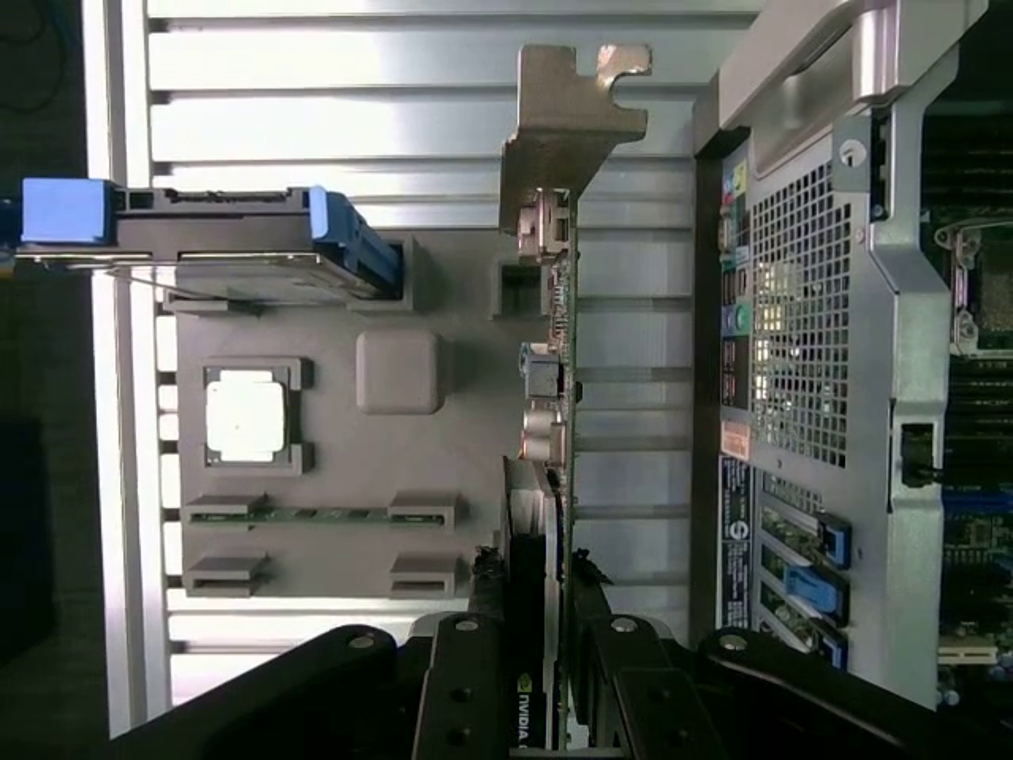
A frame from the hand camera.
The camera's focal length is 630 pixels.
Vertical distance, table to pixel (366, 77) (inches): 0.0
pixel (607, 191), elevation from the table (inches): 0.0
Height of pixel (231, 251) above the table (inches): 6.1
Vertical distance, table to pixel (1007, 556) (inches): 0.7
